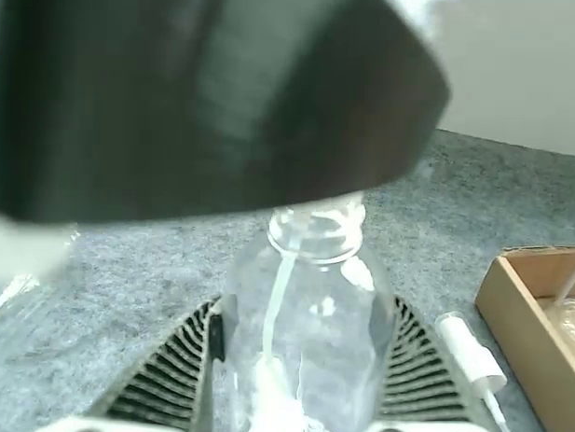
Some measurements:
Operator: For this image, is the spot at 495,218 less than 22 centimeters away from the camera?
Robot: No.
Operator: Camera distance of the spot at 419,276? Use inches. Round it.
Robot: 11
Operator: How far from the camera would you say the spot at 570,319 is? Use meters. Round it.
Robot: 0.25
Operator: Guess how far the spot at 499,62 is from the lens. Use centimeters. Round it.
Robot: 37
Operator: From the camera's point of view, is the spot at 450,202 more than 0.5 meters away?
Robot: No.
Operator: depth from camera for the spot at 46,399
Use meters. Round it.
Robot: 0.20
